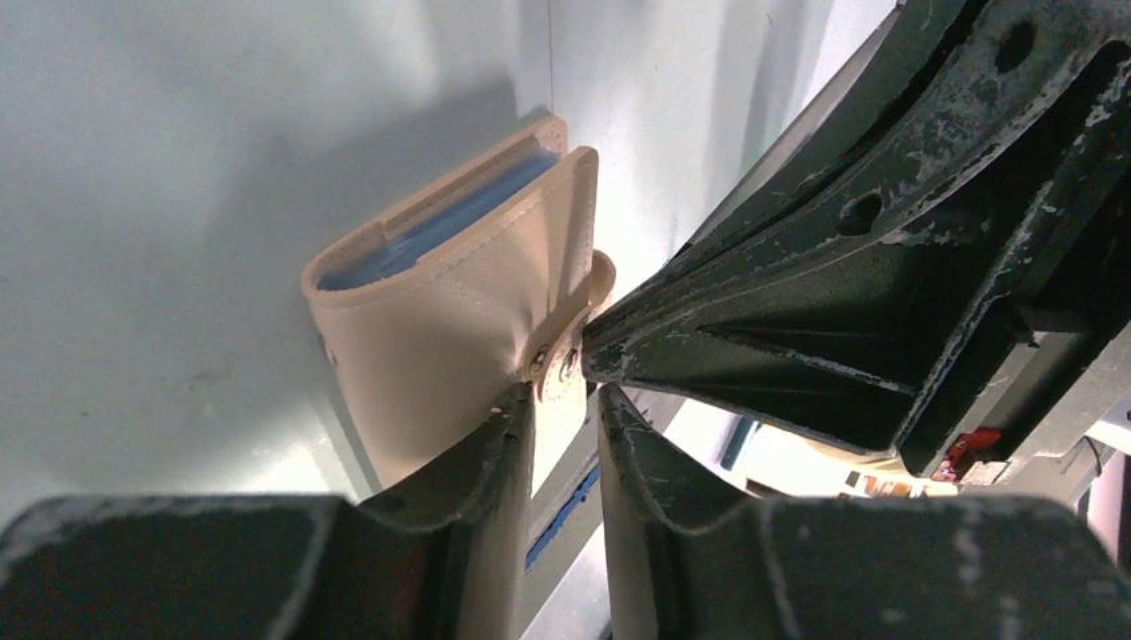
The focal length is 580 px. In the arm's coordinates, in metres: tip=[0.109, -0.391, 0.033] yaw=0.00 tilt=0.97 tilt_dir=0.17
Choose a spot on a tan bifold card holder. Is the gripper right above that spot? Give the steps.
Tan bifold card holder: pixel (458, 290)
Where the gripper would land: (545, 384)
Offset right in the picture ≈ -0.021 m
Offset up in the picture ≈ 0.045 m
Picture right, in the arm's axes = (cos(yaw), sin(yaw)) = (cos(0.00), sin(0.00)) = (1.000, 0.000)
Picture up, in the arm's axes = (-sin(yaw), cos(yaw)) = (0.000, 1.000)
Move = offset right · picture right + offset up · picture up = -0.021 · (1.000, 0.000) + 0.045 · (0.000, 1.000) = (-0.021, 0.045) m
Goal = tip + move = (0.109, -0.391) + (-0.021, 0.045) = (0.088, -0.346) m
Length of the move = √((-0.021)² + 0.045²) = 0.050 m
Lined up (within 0.02 m)? 0.050 ≥ 0.02, so no
